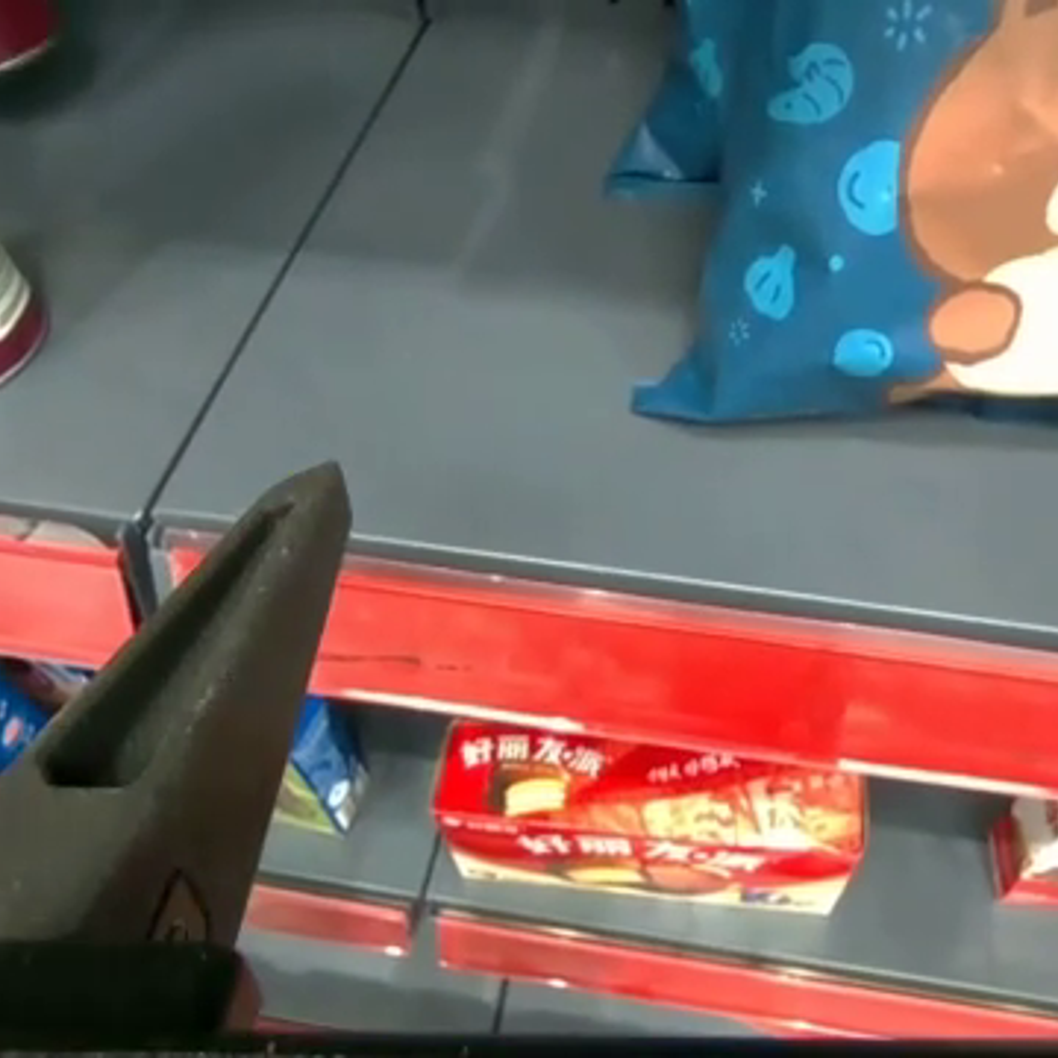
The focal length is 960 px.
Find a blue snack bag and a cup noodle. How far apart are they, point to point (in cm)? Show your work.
Blue snack bag: at (668, 160), depth ≈ 34.8 cm
Cup noodle: at (571, 809), depth ≈ 53.1 cm
Difference in the image plane ≈ 29.5 cm
Depth difference = 53.1 - 34.8 = 18.3 cm
Straight-line distance = sqrt(difference in the image plane^2 + depth difference^2) = sqrt(29.5^2 + 18.3^2) = 34.7 cm
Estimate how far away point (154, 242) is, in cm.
34.1
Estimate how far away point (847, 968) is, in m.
0.586
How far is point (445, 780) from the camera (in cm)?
53.8
